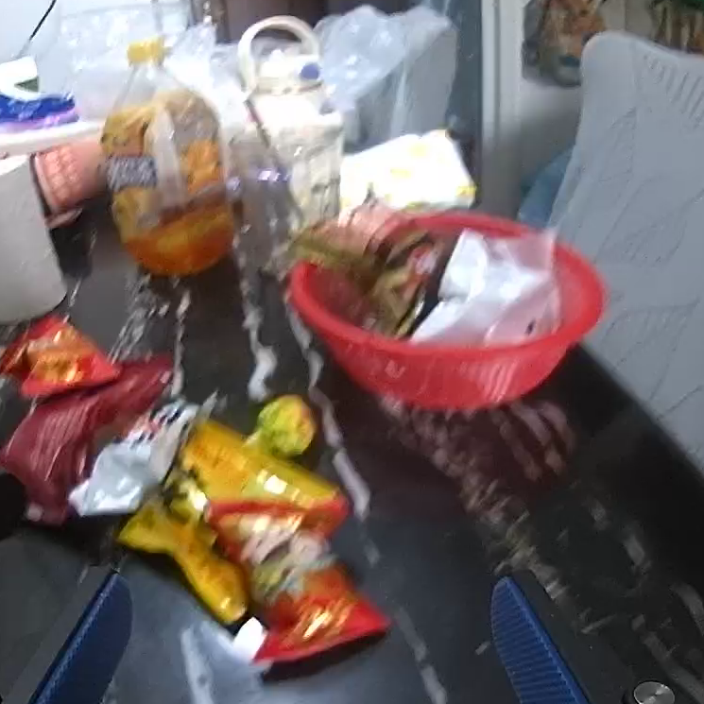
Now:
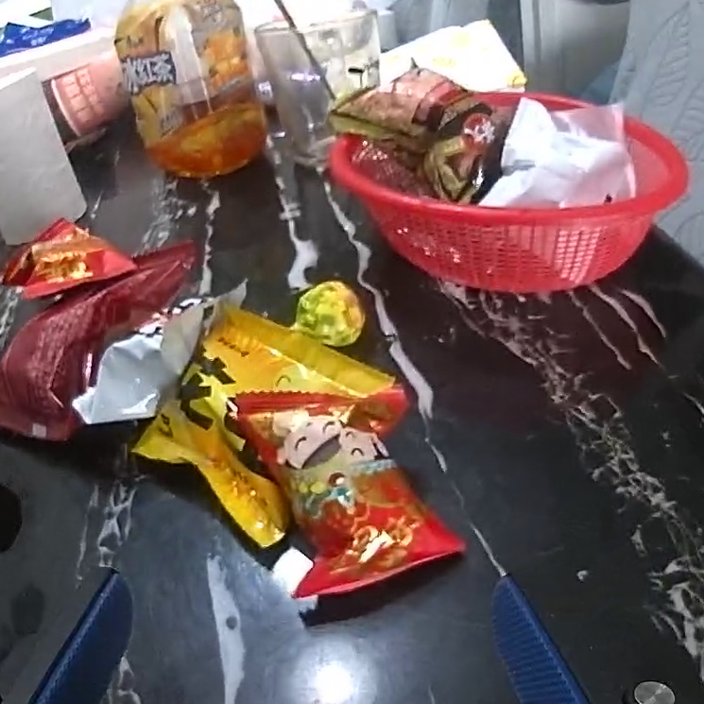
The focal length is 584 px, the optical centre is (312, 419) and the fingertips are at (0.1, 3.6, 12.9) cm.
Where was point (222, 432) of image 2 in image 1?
[196, 529]
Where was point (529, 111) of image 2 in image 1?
[468, 245]
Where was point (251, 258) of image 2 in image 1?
[216, 358]
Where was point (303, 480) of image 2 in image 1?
[261, 573]
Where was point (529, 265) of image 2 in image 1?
[456, 385]
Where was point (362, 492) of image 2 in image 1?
[307, 583]
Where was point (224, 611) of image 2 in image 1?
[196, 671]
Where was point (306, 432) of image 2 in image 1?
[265, 535]
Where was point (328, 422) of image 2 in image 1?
[283, 529]
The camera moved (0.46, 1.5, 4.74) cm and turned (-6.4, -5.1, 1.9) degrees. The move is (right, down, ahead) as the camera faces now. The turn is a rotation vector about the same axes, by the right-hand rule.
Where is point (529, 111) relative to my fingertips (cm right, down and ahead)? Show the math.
Same point in image 1: (468, 245)
Lens distortion: too large to triangulate
Estimated depth ≈ 24.1 cm
Right of the camera ≈ 10.6 cm
Down from the camera ≈ -15.0 cm
From the fingertips = (right, down, depth) − fingertips = (10.6, -15.0, 24.1) − (0.1, 3.6, 12.9) = (10.5, -18.6, 11.2) cm
Between the fingers? no
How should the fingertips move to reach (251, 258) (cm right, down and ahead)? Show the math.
Same point in image 1: (216, 358)
Lens distortion: too large to triangulate
Estimated depth ≈ 31.9 cm
Right of the camera ≈ -3.4 cm
Down from the camera ≈ -9.1 cm
From the fingertips = (right, down, depth) − fingertips = (-3.4, -9.1, 31.9) − (0.1, 3.6, 12.9) = (-3.5, -12.7, 19.0) cm
Between the fingers? no
